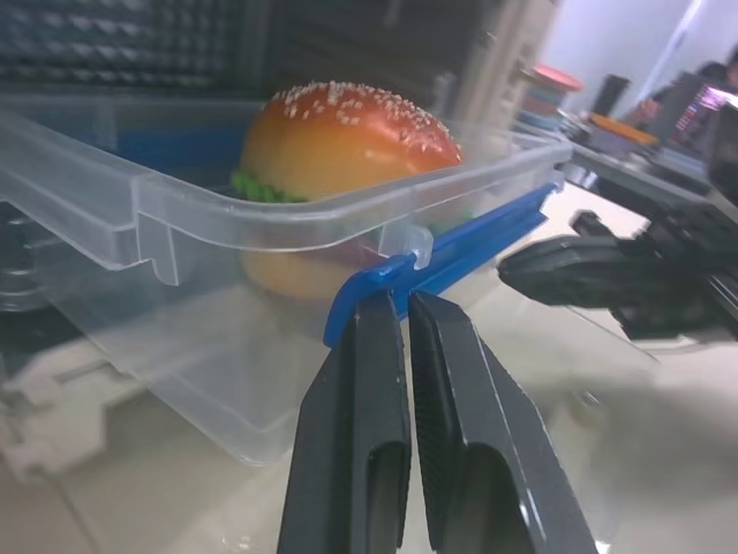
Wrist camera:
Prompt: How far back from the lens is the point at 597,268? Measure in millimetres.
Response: The point at 597,268 sits about 202 millimetres away.

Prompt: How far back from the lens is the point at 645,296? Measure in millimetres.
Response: The point at 645,296 sits about 206 millimetres away.

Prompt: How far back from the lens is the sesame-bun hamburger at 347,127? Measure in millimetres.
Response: The sesame-bun hamburger at 347,127 sits about 175 millimetres away.

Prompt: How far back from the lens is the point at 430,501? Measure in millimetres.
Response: The point at 430,501 sits about 69 millimetres away.

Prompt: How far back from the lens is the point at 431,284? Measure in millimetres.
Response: The point at 431,284 sits about 130 millimetres away.

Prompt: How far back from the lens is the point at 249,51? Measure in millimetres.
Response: The point at 249,51 sits about 364 millimetres away.

